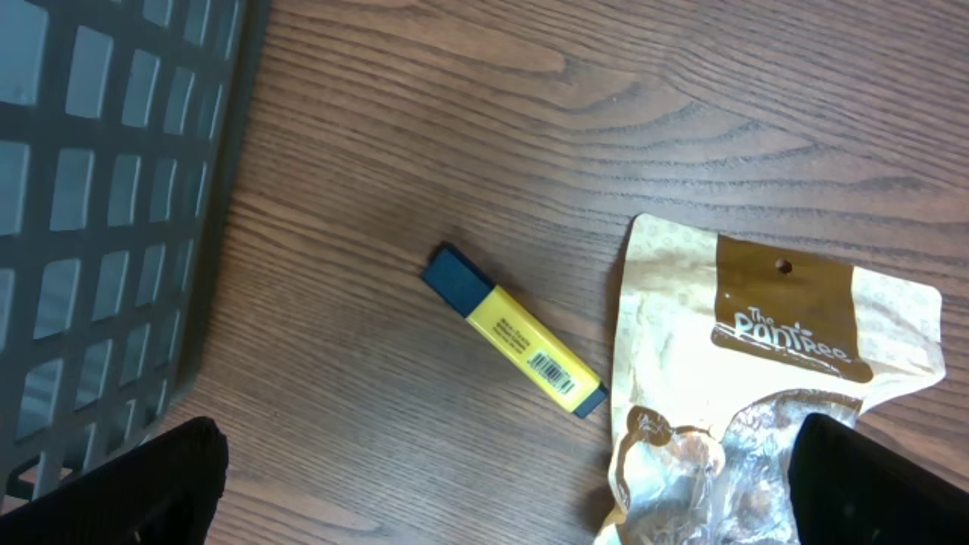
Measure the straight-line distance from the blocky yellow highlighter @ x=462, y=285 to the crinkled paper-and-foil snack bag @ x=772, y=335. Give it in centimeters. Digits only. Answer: 14.8
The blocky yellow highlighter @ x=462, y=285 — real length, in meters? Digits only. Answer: 0.114
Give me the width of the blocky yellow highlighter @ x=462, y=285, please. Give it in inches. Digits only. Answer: 1.0
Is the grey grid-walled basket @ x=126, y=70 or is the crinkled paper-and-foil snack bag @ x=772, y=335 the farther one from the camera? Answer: crinkled paper-and-foil snack bag
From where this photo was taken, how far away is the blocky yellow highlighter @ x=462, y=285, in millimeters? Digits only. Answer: 251
